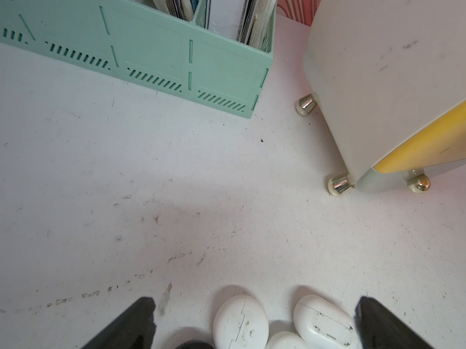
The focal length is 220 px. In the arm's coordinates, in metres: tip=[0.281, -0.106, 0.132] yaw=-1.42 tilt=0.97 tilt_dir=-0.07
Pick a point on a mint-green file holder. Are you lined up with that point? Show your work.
Mint-green file holder: at (116, 37)
Where the gripper would land if lowered vertically: (215, 307)
Gap right in the image ≈ -0.124 m
Gap up in the image ≈ 0.224 m
Image right, in the arm's axes = (cos(yaw), sin(yaw)) = (cos(-1.42), sin(-1.42)) = (0.150, -0.989)
Image up, in the arm's axes = (-sin(yaw), cos(yaw)) = (0.989, 0.150)
Move = gap right · image right + gap up · image up = -0.124 · (0.150, -0.989) + 0.224 · (0.989, 0.150) = (0.203, 0.156) m
New position = tip + move = (0.281, -0.106) + (0.203, 0.156) = (0.484, 0.050) m
Distance to move = √(0.203² + 0.156²) = 0.256 m
Lined up (within 0.02 m)? 0.256 ≥ 0.02, so no
